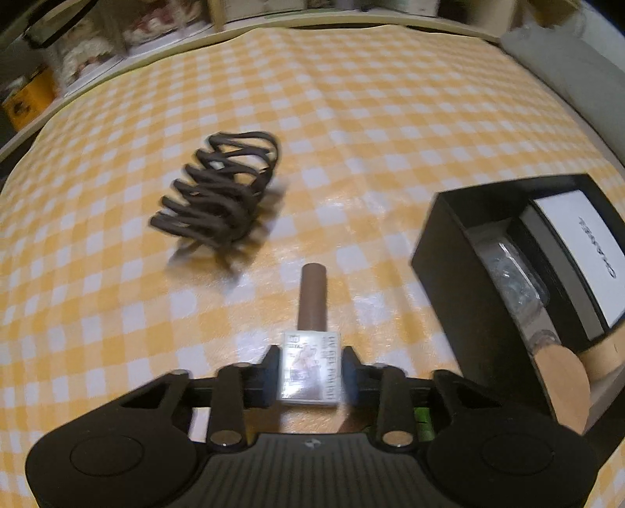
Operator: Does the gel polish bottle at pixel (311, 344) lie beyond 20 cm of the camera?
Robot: no
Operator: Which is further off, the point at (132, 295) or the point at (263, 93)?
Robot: the point at (263, 93)
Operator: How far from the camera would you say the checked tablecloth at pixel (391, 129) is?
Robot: about 25.6 cm
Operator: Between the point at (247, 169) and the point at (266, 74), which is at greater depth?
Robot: the point at (266, 74)
